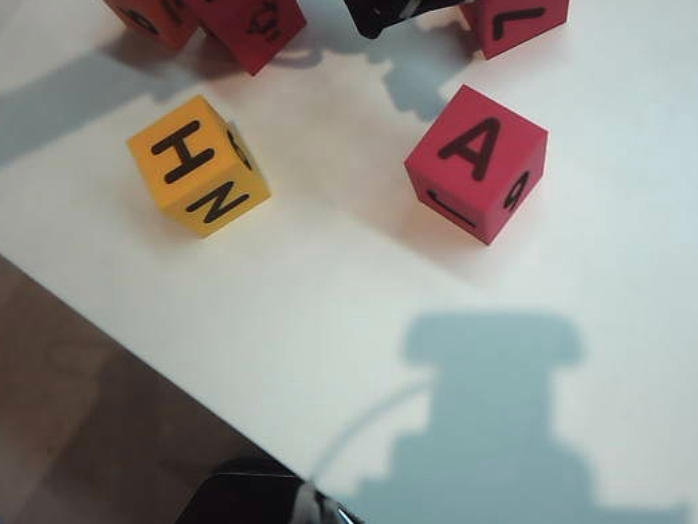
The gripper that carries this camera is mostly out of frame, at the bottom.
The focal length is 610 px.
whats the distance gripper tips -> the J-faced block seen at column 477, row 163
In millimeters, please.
228 millimeters

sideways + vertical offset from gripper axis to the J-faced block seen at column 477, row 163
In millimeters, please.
right 53 millimeters, down 23 millimeters

